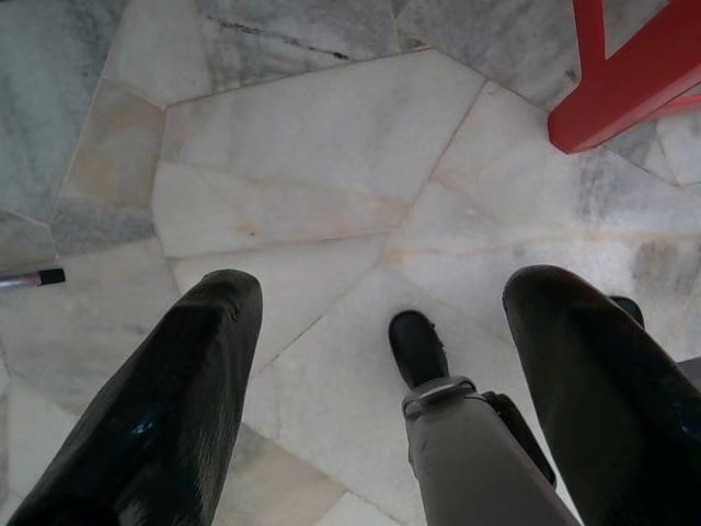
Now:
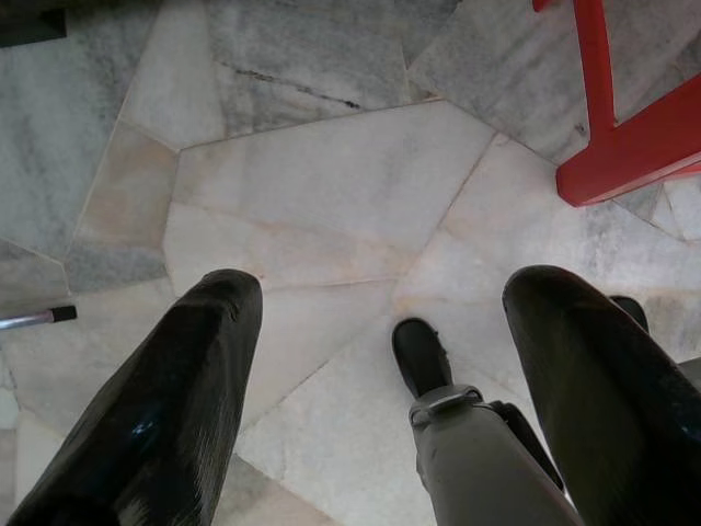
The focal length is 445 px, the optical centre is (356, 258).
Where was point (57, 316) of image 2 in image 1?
[45, 279]
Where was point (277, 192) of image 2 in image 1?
[266, 146]
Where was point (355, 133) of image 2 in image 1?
[343, 84]
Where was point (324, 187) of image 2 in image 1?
[314, 141]
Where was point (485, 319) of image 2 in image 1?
[479, 270]
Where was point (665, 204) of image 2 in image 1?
[658, 149]
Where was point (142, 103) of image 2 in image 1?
[126, 59]
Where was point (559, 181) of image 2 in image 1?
[550, 127]
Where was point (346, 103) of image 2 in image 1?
[334, 54]
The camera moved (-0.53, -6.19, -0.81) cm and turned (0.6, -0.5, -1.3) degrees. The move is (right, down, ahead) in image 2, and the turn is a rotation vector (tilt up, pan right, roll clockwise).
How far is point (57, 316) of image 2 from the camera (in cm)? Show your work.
In image 1: (45, 279)
Lens distortion: small
With the camera's turn undone = (45, 279) rotated by (-0.6, 0.5, 1.3) degrees = (50, 277)
Shift in y = 277 − 316 = -39 px
Pixels from centre = 277 − 258 = 19 px
Depth = (focal length × move down − pixels from centre × move ahead) ÷ shift = (445 × (-6.19) − 19 × (-0.81)) ÷ (-39) = (-2754.55 − (-15.39)) ÷ (-39) = -2739.16 ÷ (-39) = 70.2 cm
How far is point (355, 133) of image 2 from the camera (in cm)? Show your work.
In image 1: (343, 84)
Lens distortion: small
With the camera's turn undone = (343, 84) rotated by (-0.6, 0.5, 1.3) degrees = (351, 89)
Shift in y = 89 − 133 = -44 px
Pixels from centre = 89 − 258 = -169 px
Depth = (focal length × move down − pixels from centre × move ahead) ÷ shift = (445 × (-6.19) − (-169) × (-0.81)) ÷ (-44) = (-2754.55 − 136.89) ÷ (-44) = -2891.44 ÷ (-44) = 65.7 cm
